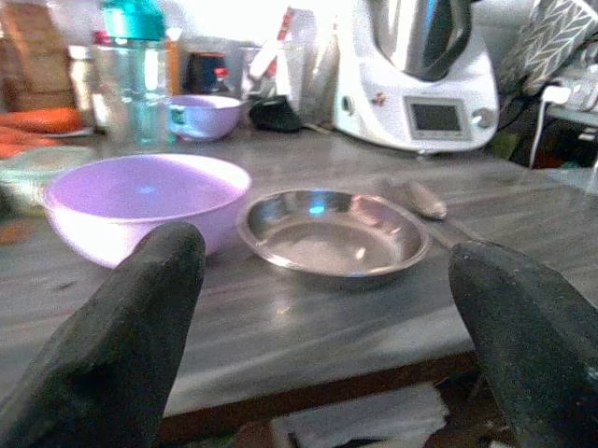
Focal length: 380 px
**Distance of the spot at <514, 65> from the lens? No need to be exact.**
0.88 m

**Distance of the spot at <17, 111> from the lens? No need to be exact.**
0.63 m

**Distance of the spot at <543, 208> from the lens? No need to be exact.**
0.49 m

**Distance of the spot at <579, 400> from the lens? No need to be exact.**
0.06 m

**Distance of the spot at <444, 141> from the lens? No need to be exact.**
0.66 m

